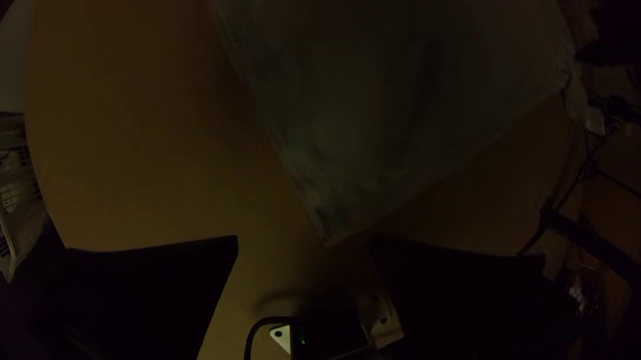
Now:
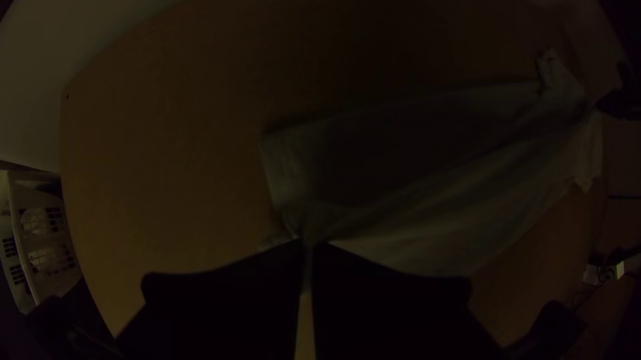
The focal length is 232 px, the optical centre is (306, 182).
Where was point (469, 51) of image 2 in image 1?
out of view
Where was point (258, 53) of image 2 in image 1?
out of view
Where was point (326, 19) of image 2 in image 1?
out of view
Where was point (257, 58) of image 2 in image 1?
out of view
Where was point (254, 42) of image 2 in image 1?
out of view
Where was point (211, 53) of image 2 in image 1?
out of view
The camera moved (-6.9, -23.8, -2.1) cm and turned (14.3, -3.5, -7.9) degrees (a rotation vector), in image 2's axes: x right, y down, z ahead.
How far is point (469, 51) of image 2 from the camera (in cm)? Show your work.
In image 1: out of view, so can't triangulate
Depth by eye ~ 18.9 cm
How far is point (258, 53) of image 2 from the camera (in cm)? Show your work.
In image 1: out of view, so can't triangulate
Depth by eye ~ 18.5 cm
